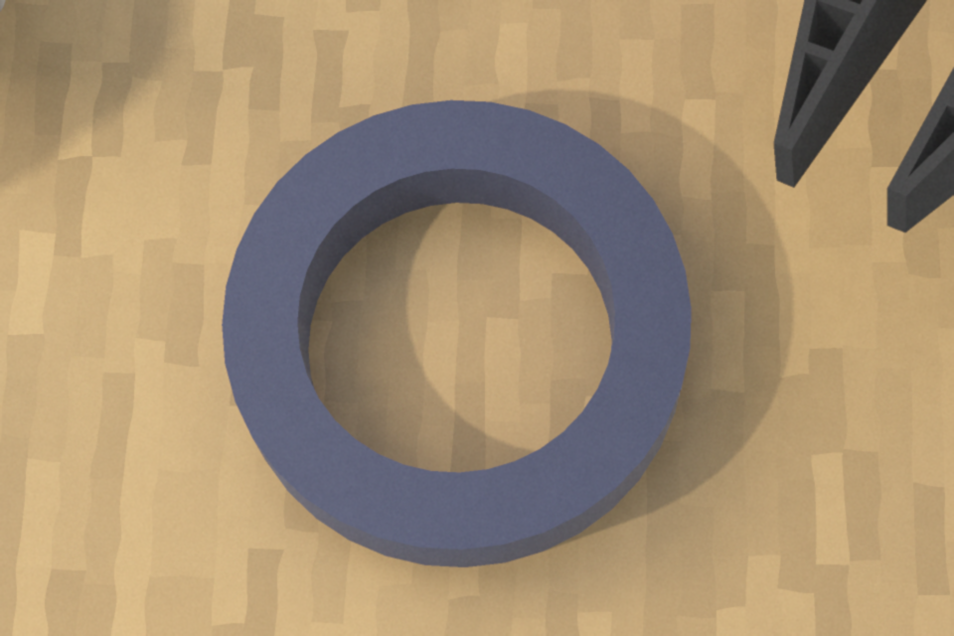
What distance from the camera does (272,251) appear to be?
482 mm

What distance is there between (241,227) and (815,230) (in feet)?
0.48

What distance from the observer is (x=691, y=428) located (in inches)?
19.30

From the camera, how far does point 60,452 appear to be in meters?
0.49

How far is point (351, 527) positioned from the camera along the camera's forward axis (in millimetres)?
463

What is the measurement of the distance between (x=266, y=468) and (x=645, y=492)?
0.306ft

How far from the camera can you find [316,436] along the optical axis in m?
0.47

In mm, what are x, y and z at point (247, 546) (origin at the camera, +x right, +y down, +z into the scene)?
(-56, 56, 485)

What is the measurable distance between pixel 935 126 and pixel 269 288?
17.7 centimetres

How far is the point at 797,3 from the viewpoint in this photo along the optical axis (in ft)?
1.72

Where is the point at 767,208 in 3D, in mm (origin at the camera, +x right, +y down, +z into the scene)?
(74, -28, 507)

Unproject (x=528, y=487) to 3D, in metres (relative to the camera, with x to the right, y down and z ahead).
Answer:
(0.012, 0.039, 0.463)

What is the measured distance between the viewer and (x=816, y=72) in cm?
38.3

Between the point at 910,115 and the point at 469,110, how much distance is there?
116mm

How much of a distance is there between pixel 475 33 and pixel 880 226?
117 mm

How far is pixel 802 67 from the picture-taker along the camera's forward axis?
14.92 inches

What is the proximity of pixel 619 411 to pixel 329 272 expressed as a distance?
3.39 inches

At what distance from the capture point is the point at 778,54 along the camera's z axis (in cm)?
51.9
